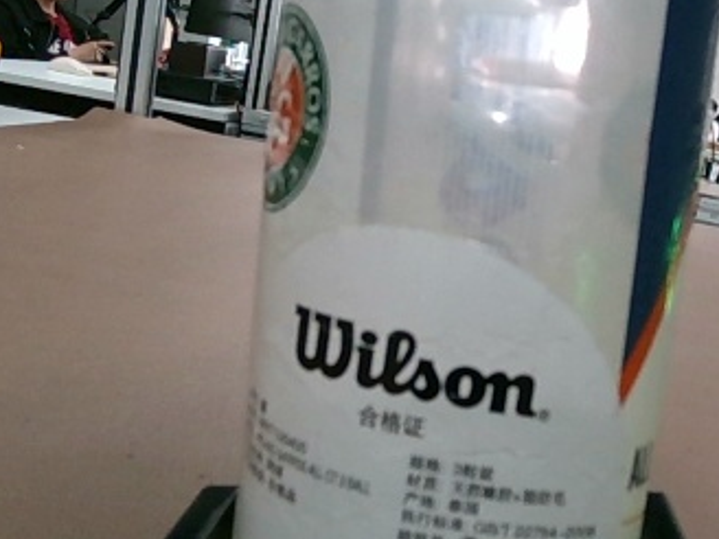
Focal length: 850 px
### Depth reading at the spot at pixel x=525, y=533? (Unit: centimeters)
11.5

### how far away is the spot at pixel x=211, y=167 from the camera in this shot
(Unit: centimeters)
91.5

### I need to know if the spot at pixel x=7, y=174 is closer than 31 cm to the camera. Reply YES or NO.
NO.

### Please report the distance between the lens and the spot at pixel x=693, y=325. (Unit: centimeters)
55.8

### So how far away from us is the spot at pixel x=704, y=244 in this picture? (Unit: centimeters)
96.7

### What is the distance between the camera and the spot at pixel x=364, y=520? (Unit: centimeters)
11.8

